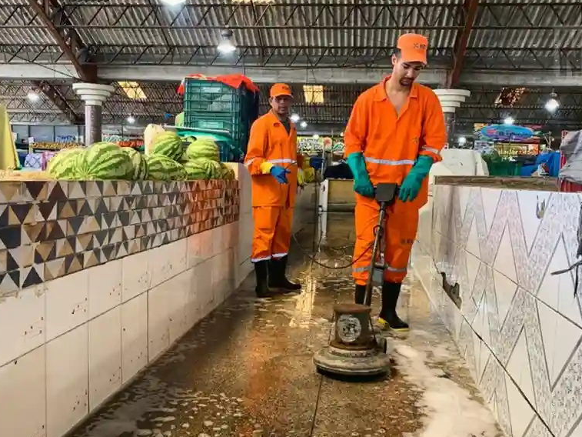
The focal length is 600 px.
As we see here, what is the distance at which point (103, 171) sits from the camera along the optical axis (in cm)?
255

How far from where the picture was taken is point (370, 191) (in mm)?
3452

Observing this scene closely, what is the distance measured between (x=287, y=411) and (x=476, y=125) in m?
12.1

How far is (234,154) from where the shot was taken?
566cm

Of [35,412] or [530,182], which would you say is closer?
[35,412]

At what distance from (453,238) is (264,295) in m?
1.55

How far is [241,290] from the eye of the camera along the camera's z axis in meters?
4.91

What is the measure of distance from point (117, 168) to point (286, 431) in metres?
1.31

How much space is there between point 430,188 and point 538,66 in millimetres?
10071

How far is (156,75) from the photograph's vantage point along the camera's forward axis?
15178 millimetres

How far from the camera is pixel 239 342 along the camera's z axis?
3337 millimetres

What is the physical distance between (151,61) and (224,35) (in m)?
2.51

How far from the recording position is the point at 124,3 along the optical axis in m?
13.1

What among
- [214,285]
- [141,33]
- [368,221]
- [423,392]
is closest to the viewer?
[423,392]

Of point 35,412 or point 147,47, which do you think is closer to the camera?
point 35,412

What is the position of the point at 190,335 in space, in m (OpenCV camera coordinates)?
(-0.58, 0.68, 3.46)

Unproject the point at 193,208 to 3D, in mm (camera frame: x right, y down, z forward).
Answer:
(-593, -63, 3634)

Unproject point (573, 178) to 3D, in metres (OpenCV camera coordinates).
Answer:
(0.74, -0.10, 1.59)

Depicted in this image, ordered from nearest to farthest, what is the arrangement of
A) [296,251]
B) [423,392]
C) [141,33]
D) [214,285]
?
[423,392] → [214,285] → [296,251] → [141,33]

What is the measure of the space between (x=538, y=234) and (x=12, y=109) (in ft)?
86.7

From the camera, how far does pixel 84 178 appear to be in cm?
252

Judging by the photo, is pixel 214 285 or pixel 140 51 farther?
pixel 140 51

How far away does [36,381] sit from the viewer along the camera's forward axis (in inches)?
74.1
